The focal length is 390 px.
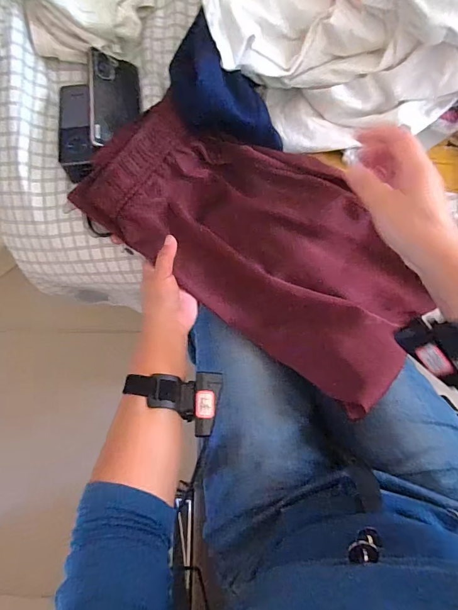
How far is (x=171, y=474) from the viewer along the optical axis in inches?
15.15

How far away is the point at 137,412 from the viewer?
1.272ft

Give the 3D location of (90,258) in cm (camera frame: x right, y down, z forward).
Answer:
(-19.9, -6.8, 55.5)

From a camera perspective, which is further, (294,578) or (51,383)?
(51,383)

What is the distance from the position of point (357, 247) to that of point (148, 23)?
453 mm

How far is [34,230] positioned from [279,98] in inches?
15.49

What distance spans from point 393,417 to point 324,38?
18.48 inches

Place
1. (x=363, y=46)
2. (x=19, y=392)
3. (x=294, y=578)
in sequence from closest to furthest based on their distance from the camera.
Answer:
1. (x=294, y=578)
2. (x=363, y=46)
3. (x=19, y=392)

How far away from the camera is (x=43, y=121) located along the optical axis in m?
0.55

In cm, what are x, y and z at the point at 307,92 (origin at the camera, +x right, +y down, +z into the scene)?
(10.4, -28.3, 51.3)

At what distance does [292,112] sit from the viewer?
526 millimetres

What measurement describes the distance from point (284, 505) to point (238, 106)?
0.49 m

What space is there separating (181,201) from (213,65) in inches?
6.38

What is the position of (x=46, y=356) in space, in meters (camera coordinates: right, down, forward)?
(-0.638, 0.179, 1.344)

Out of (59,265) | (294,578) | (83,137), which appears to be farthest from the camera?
(59,265)

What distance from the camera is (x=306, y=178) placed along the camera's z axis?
48.9cm

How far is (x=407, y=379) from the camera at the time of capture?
487 millimetres

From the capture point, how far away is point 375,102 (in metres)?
0.49

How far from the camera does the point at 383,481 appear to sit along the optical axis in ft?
1.49

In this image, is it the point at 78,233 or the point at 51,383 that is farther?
the point at 51,383

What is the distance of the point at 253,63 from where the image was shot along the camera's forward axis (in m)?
0.47

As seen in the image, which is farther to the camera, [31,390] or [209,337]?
[31,390]

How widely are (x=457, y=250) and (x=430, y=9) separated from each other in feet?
0.90
